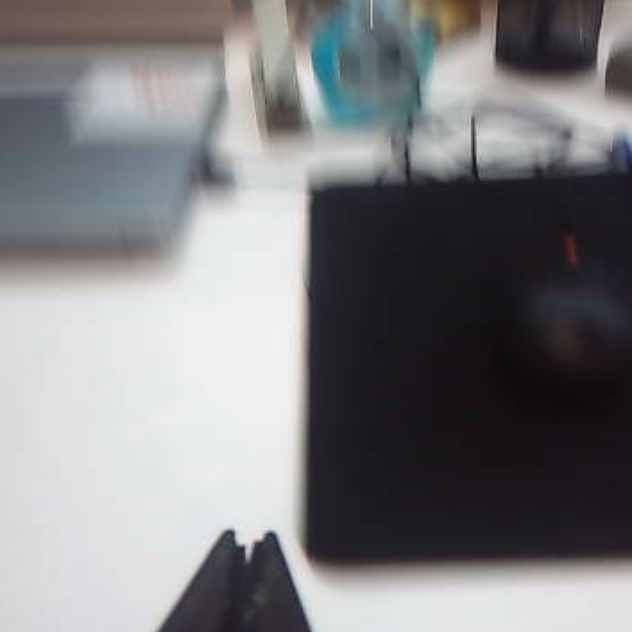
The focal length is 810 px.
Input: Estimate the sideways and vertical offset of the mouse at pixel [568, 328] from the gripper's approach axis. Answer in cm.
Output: Go 10.6 centimeters to the right and 12.6 centimeters down.
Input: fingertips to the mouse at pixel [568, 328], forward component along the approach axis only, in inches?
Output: Looks like 8.5 inches.
